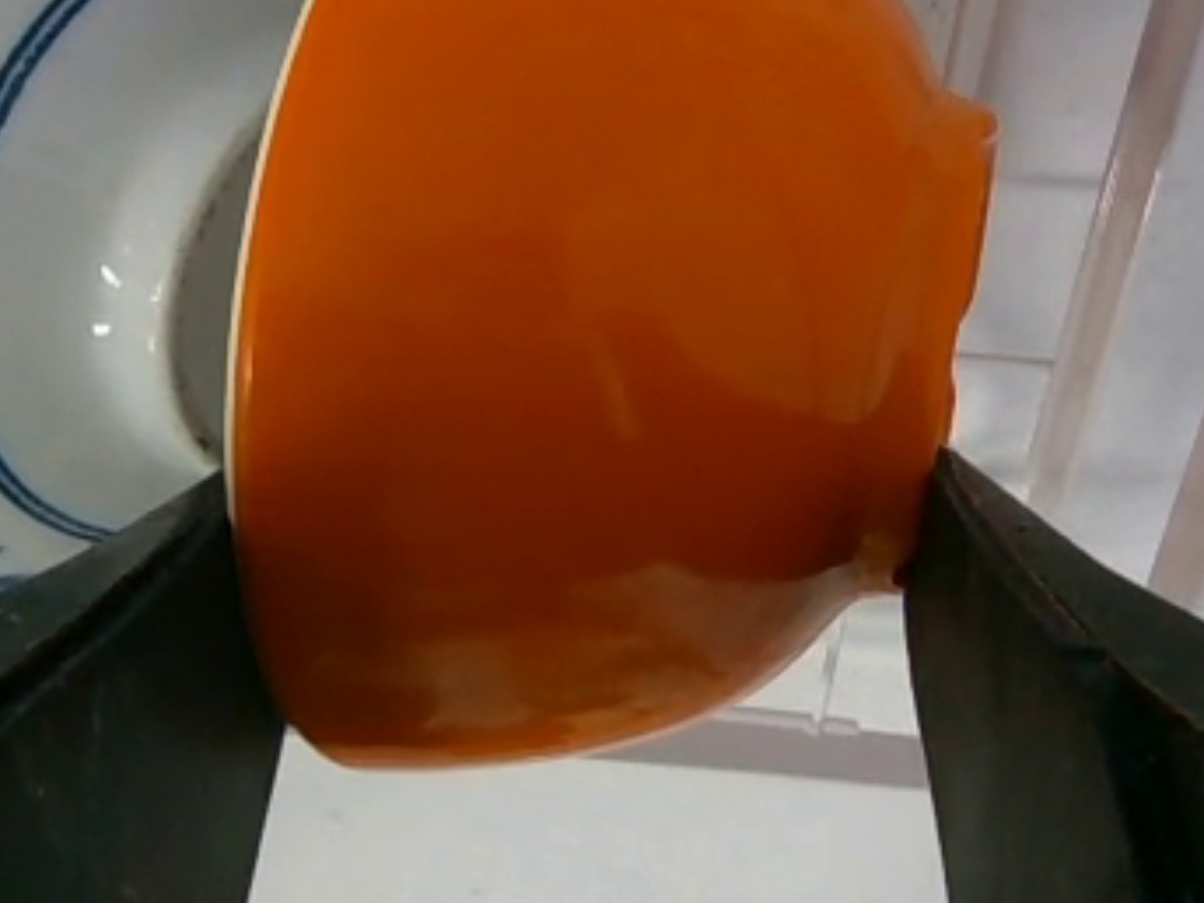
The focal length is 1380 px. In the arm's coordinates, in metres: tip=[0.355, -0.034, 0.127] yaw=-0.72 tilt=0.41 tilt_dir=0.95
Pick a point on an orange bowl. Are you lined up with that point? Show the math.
Orange bowl: pixel (610, 243)
Where the gripper would land: (601, 475)
Offset right in the picture: about 0.004 m
Offset up in the picture: about 0.038 m
Picture right, in the arm's axes = (cos(yaw), sin(yaw)) = (cos(-0.72), sin(-0.72)) = (0.752, -0.659)
Picture up, in the arm's axes = (-sin(yaw), cos(yaw)) = (0.659, 0.752)
Move = offset right * picture right + offset up * picture up = 0.004 * (0.752, -0.659) + 0.038 * (0.659, 0.752) = (0.028, 0.026) m
Target = tip + move = (0.355, -0.034) + (0.028, 0.026) = (0.383, -0.008) m
Distance to move = sqrt(0.028^2 + 0.026^2) = 0.038 m
Lined up (within 0.02 m)? 0.038 >= 0.02, so no
